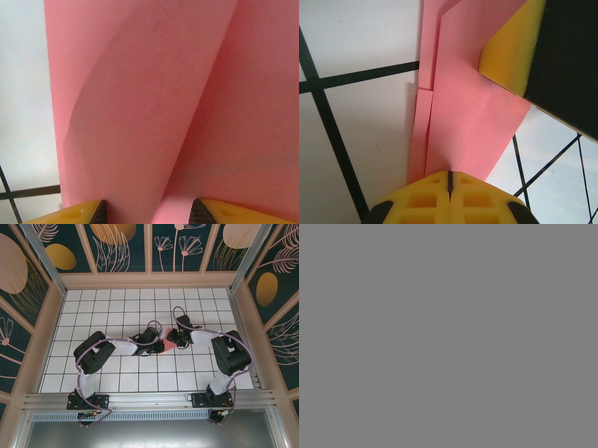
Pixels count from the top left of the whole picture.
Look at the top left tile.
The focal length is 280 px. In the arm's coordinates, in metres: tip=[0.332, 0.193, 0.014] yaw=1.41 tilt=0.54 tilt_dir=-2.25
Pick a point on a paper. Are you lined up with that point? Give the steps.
Paper: pixel (133, 116)
Going straight down, the gripper lands at: (162, 200)
Error right in the image ~ -0.008 m
Error up in the image ~ 0.031 m
Image right, in the arm's axes = (cos(yaw), sin(yaw)) = (cos(1.41), sin(1.41)) = (0.160, 0.987)
Image up, in the arm's axes = (-sin(yaw), cos(yaw)) = (-0.987, 0.160)
Move = error right * image right + error up * image up = -0.008 * (0.160, 0.987) + 0.031 * (-0.987, 0.160) = (-0.032, -0.003) m
Goal = tip + move = (0.332, 0.193) + (-0.032, -0.003) = (0.300, 0.190) m
Length of the move = sqrt((-0.032)**2 + (-0.003)**2) = 0.032 m
Lined up (within 0.02 m)? 0.032 >= 0.02, so no
